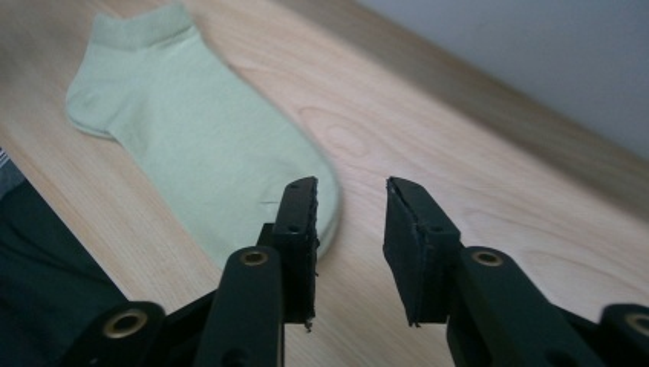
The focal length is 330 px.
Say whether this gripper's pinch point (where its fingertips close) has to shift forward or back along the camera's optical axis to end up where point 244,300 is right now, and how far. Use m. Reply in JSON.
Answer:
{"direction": "back", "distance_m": 0.056}

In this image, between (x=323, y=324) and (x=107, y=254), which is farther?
(x=107, y=254)

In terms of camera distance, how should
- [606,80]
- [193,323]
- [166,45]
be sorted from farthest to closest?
[166,45], [606,80], [193,323]

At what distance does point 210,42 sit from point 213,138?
6.9 centimetres

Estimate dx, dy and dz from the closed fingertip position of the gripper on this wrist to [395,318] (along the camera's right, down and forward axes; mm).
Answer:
(22, 51, 29)

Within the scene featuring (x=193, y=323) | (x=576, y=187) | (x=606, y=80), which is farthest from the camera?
(x=576, y=187)

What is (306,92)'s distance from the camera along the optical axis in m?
0.183

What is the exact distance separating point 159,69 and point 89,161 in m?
0.070

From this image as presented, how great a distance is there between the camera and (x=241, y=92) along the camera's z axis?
0.192m

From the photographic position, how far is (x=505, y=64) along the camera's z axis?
0.147m

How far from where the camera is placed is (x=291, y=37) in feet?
0.646

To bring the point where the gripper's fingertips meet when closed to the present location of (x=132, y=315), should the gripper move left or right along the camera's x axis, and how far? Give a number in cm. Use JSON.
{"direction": "left", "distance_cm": 4.3}

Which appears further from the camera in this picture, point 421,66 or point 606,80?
point 421,66

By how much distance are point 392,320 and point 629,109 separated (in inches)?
4.88

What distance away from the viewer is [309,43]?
19.3cm

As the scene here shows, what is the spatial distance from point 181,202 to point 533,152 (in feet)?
0.574

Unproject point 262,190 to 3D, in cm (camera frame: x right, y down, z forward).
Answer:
(-3.1, 0.4, 17.1)

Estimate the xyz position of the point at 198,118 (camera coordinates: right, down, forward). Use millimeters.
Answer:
(-72, -37, 191)

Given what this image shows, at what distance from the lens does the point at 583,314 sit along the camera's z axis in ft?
0.422

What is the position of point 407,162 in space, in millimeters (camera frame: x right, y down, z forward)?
(41, -10, 161)

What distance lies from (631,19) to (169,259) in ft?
0.676

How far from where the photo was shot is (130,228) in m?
0.179

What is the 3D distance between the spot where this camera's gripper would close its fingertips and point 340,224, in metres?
0.047

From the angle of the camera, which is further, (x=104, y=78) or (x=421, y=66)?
(x=104, y=78)

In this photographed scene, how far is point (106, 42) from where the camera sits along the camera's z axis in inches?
8.95

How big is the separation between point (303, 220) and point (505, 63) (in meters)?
0.127

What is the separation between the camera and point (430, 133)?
163 mm
